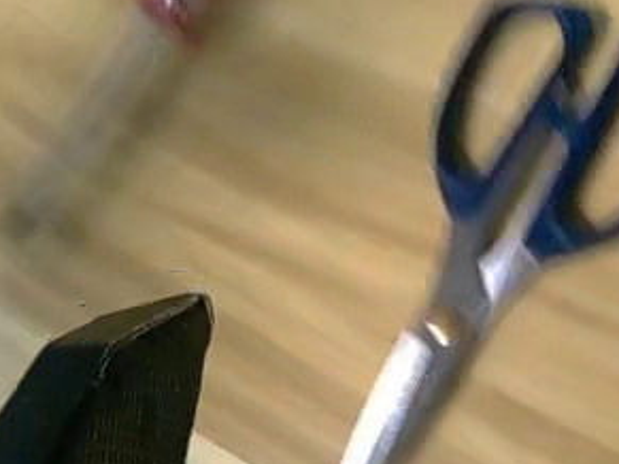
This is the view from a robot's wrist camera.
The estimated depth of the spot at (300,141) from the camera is 28.6 centimeters.
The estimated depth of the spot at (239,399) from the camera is 26.5 centimeters.
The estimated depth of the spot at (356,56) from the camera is 28.9 centimeters.
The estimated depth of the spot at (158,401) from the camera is 8.6 centimeters.
